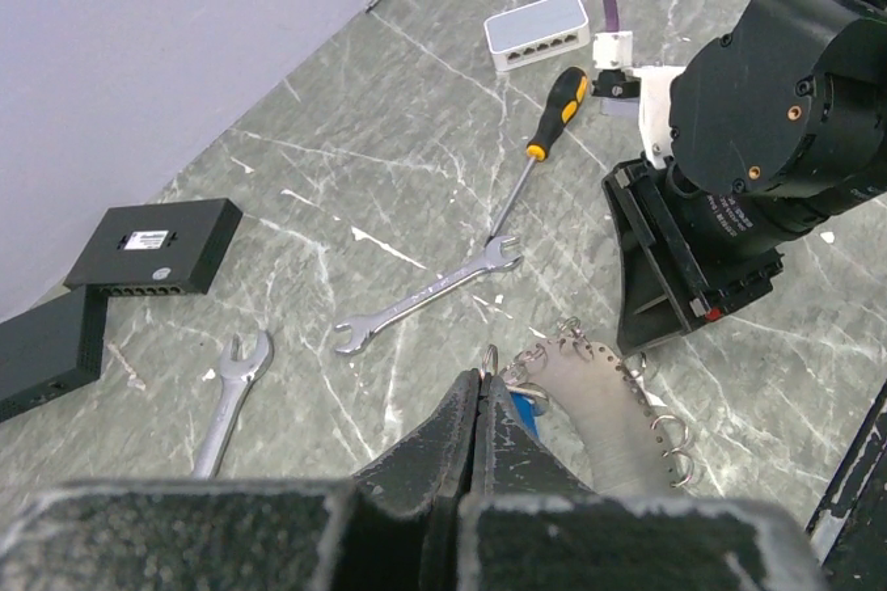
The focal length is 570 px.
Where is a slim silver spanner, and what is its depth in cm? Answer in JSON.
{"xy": [490, 261], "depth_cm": 46.3}
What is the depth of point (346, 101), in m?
0.637
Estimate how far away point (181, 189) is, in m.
0.632
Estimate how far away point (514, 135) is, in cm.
53.8
